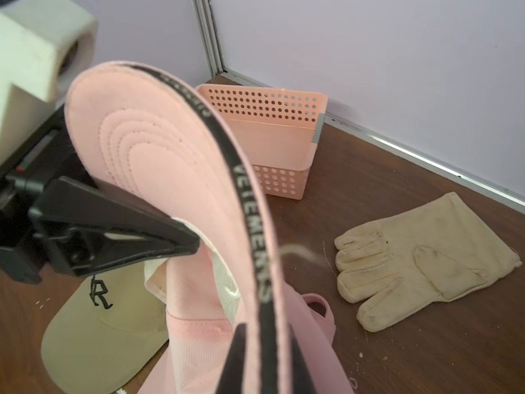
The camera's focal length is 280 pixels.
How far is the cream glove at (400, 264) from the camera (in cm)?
42.7
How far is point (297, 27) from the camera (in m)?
0.58
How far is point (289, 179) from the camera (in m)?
0.47
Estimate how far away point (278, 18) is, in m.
0.60
